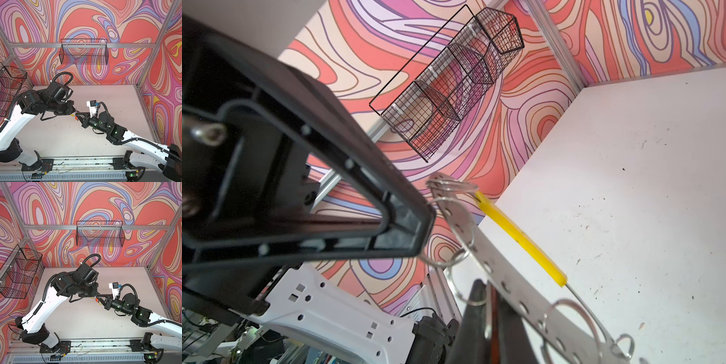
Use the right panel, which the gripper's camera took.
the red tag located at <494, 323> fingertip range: 0.9 in
